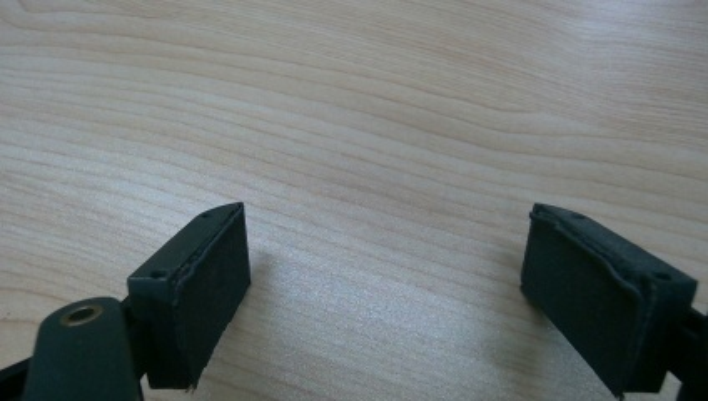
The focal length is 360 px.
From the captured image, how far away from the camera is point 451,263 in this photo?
0.106 metres

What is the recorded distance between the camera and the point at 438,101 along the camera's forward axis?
5.29 inches

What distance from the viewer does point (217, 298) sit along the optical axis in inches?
2.87

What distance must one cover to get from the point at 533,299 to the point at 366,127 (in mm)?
75

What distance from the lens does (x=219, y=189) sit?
0.389 ft

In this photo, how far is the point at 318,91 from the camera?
0.138m

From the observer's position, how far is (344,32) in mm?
153

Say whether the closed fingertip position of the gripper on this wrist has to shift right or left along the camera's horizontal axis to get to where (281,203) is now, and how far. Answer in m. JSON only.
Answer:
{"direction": "left", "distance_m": 0.032}

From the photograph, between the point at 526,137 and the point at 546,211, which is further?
the point at 526,137

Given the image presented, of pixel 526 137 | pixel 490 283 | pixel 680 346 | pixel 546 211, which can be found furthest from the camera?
pixel 526 137

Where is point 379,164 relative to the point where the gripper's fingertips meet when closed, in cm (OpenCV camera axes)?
(0.0, -1.8, 1.0)

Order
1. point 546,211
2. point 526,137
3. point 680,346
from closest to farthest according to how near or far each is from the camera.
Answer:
point 680,346
point 546,211
point 526,137

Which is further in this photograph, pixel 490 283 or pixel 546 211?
pixel 490 283

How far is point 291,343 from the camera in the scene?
97 millimetres

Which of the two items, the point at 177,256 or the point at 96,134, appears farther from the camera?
the point at 96,134

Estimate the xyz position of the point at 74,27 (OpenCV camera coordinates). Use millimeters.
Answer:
(-121, -75, 156)

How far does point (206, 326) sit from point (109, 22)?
0.157 m

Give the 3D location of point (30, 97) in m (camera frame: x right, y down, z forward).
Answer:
(-0.123, -0.039, 0.137)

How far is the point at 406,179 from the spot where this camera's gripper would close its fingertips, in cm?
1.7

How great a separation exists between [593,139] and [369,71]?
3.32 inches

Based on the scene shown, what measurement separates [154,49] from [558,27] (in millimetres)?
170

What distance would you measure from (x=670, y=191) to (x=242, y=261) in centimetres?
13.2

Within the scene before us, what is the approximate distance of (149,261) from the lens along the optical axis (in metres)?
0.063

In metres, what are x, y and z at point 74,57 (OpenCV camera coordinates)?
(-0.114, -0.058, 0.147)

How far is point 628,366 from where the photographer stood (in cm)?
6.1

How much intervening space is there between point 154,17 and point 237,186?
99 mm

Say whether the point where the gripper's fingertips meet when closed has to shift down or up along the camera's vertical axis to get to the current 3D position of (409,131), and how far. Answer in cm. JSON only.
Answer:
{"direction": "up", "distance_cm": 3.1}
